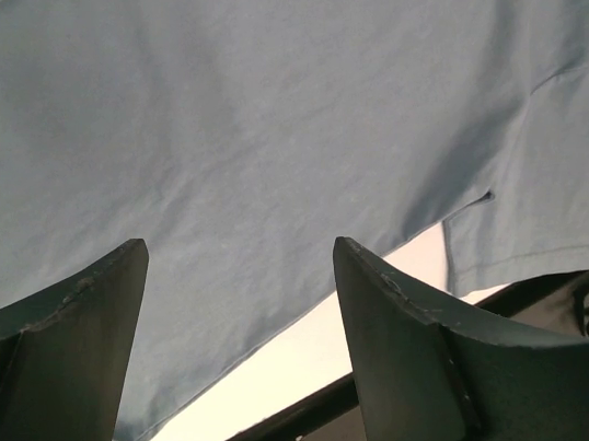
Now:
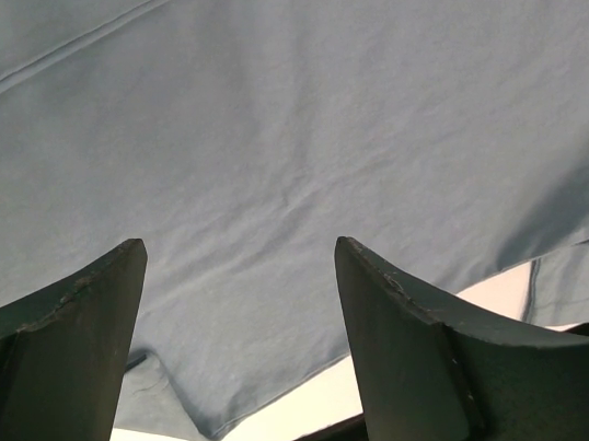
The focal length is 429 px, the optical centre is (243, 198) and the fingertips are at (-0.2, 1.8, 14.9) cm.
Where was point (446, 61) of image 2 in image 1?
[300, 37]
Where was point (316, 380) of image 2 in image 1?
[237, 373]
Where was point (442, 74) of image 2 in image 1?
[300, 50]
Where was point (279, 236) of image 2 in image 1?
[162, 231]
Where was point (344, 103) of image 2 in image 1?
[200, 90]
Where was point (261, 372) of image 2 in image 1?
[176, 371]
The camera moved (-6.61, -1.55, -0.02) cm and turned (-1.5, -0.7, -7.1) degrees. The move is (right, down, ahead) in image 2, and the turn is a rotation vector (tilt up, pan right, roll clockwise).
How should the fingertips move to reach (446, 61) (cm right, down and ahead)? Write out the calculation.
Match in image 1: (300, 37)
Lens distortion: small
With the camera's turn undone = (300, 37) rotated by (1.5, 0.7, 7.1) degrees = (326, 32)
Disparity in x = 326 - 446 = -120 px
Pixels from centre = 326 - 243 = 83 px
Depth = (focal length * move right - pixels from centre * move ahead) / disparity = (429 * (-6.61) - 83 * (-0.02)) / (-120) = (-2835.69 - (-1.66)) / (-120) = -2834.03 / (-120) = 23.6 cm
Right of the camera = (x - centre x) * depth / focal length = (446 - 243) * 23.6 / 429 = 11.2 cm
Down from the camera = (y - centre y) * depth / focal length = (61 - 198) * 23.6 / 429 = -7.5 cm
From the fingertips = (right, down, depth) - fingertips = (11.2, -7.5, 23.6) - (-0.2, 1.8, 14.9) = (11.4, -9.3, 8.7) cm
Is that point where the fingertips would close? no
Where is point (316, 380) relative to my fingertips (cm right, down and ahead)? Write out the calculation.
Match in image 1: (237, 373)
Lens distortion: small
With the camera's turn undone = (237, 373) rotated by (1.5, 0.7, 7.1) degrees = (222, 358)
Disparity in x = 222 - 316 = -94 px
Pixels from centre = 222 - 243 = -21 px
Depth = (focal length * move right - pixels from centre * move ahead) / disparity = (429 * (-6.61) - (-21) * (-0.02)) / (-94) = (-2835.69 - 0.42) / (-94) = -2836.11 / (-94) = 30.2 cm
Right of the camera = (x - centre x) * depth / focal length = (316 - 243) * 30.2 / 429 = 5.1 cm
Down from the camera = (y - centre y) * depth / focal length = (380 - 198) * 30.2 / 429 = 12.8 cm
From the fingertips = (right, down, depth) - fingertips = (5.1, 12.8, 30.2) - (-0.2, 1.8, 14.9) = (5.3, 11.0, 15.3) cm
Is that point where the fingertips would close? no
